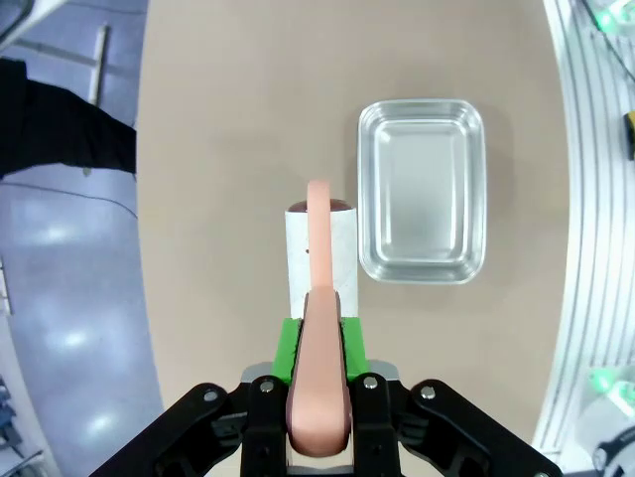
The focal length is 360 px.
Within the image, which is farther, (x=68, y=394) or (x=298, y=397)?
(x=68, y=394)

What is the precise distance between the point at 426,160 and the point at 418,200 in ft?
0.152

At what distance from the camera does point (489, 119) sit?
1.192 feet

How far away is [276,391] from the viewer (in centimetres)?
10.3

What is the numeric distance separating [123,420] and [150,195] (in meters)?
1.930

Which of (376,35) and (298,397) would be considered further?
(376,35)

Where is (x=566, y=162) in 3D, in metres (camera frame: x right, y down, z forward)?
(0.291, -0.095, 0.342)

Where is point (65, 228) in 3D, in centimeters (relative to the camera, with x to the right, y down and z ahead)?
(-130.7, -8.4, 157.3)

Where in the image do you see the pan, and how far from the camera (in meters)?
(421,189), 0.394 meters

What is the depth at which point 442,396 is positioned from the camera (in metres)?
0.098

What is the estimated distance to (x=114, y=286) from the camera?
157.3 cm

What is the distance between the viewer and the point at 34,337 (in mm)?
1806

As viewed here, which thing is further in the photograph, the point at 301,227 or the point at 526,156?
the point at 526,156

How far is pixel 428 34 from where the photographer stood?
369mm

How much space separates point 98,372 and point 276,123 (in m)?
1.943

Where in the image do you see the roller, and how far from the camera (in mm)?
[320, 252], 169 mm

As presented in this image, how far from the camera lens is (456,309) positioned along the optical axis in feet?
1.311

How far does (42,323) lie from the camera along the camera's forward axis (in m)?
1.755

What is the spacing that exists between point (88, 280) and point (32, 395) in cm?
143.4
